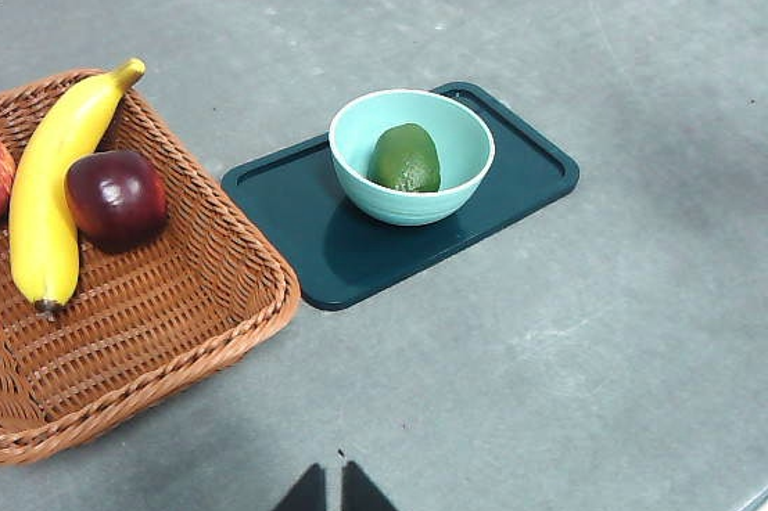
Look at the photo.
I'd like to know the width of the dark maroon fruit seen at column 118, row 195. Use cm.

6.3 cm.

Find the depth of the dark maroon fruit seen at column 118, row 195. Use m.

0.405 m.

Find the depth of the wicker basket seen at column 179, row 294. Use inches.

16.9 in.

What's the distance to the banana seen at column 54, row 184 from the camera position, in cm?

42.5 cm.

